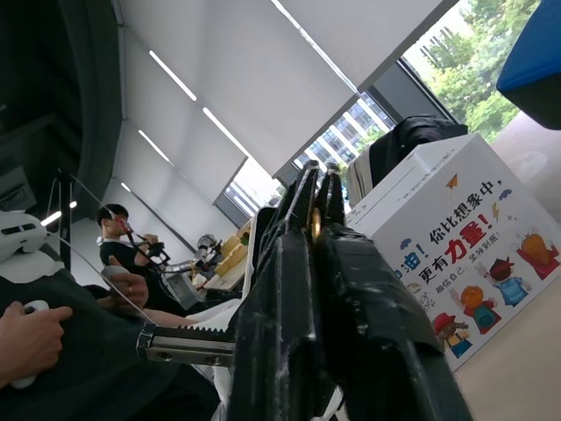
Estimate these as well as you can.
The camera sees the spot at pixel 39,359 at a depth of 508 mm.
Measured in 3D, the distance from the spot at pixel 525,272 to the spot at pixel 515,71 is 242 mm.
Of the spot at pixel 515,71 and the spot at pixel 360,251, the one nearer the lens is the spot at pixel 360,251.
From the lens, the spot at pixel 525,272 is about 299 mm away.
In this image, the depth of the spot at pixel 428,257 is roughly 301 mm.
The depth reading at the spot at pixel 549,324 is 275 mm.
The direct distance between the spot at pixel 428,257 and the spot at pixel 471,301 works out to 54 mm.
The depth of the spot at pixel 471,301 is 300 mm.
